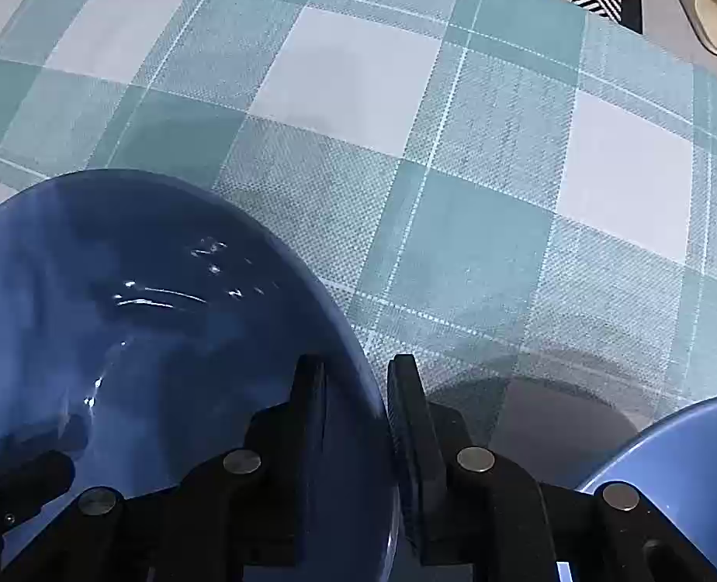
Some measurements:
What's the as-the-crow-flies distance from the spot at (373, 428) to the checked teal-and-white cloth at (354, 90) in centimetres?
16.5
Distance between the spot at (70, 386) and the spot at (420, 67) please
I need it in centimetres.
21.6
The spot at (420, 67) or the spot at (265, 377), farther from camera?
spot at (420, 67)
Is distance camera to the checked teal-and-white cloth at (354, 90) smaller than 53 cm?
Yes.
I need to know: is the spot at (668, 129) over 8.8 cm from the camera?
Yes.
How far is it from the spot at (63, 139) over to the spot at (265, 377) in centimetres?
17.3
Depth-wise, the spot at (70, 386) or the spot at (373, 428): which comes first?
spot at (373, 428)
